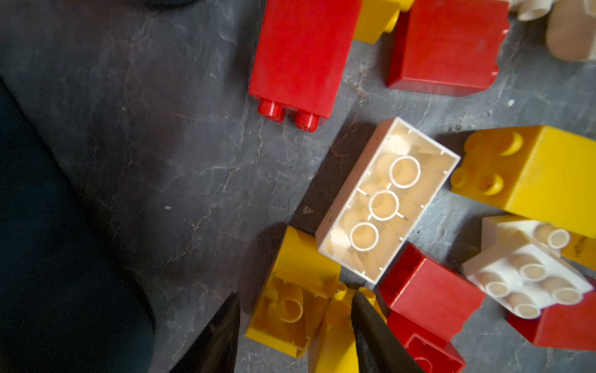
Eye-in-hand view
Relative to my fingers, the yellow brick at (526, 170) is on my right.
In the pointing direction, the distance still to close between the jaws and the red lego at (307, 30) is 27 mm.
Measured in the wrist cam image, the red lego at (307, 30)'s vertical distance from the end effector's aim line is 100 mm up.
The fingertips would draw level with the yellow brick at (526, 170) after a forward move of 10 mm.
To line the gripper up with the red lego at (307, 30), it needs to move 5 mm right.
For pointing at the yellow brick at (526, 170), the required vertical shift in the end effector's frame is up.
